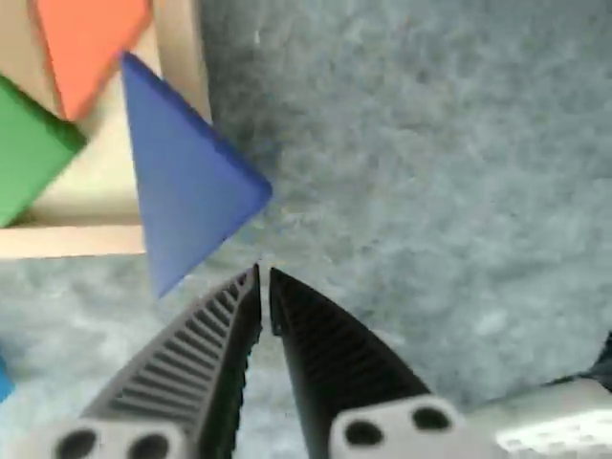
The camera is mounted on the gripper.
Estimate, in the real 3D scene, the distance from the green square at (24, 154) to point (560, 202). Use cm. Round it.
15 cm

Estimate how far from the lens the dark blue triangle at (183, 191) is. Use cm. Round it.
Looks like 11 cm.

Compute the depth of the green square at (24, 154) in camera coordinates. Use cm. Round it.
Estimated at 11 cm.

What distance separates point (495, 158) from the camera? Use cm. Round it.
Approximately 12 cm.

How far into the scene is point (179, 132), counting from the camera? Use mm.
The depth is 100 mm.

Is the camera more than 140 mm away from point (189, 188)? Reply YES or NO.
NO

